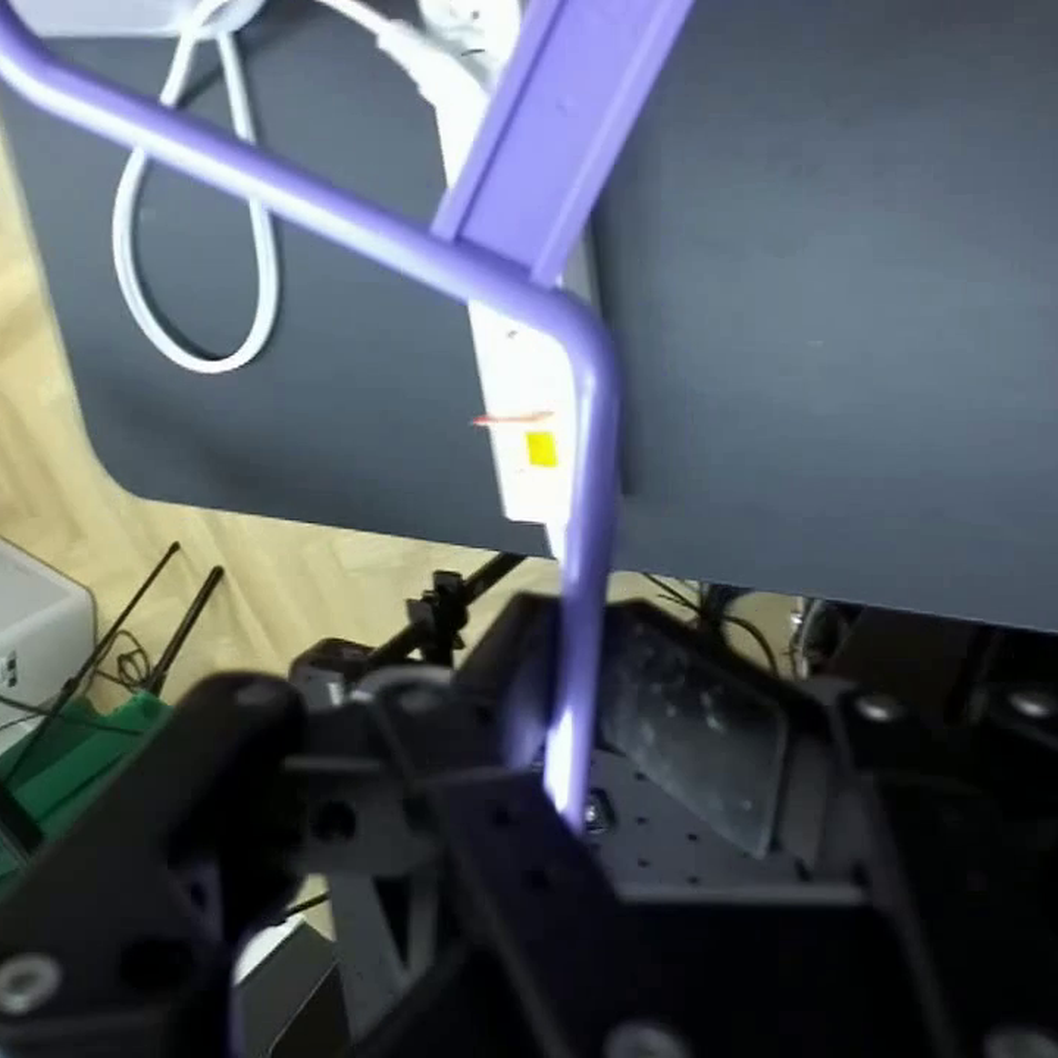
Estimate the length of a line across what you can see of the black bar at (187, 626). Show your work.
Real size ≈ 27.6 cm
Endpoints: (149, 691), (222, 568)
Size in the image = √((222 - 149)² + (691 - 568)²) = 143 px
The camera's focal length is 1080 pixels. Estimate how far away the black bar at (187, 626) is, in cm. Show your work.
Distance from the camera = focal length · real size / size in the image = 1080 · 27.6 / 143 = 208.4 cm
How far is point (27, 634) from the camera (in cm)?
236.3
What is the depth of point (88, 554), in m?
2.430
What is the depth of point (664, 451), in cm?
55.0
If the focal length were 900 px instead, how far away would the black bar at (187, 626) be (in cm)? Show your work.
Distance from the camera = focal length · real size / size in the image = 900 · 27.6 / 143 = 173.7 cm
